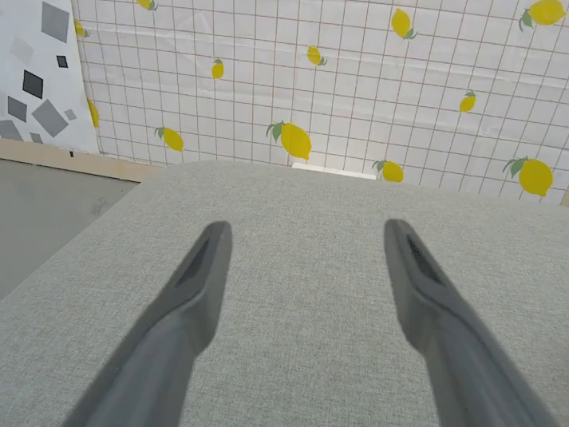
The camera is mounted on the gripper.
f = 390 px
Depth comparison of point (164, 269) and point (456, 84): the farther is point (456, 84).
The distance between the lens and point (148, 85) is 101 cm.
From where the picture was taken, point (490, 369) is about 6 cm away.
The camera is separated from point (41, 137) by 118 cm.
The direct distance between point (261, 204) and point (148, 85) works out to 76 cm.
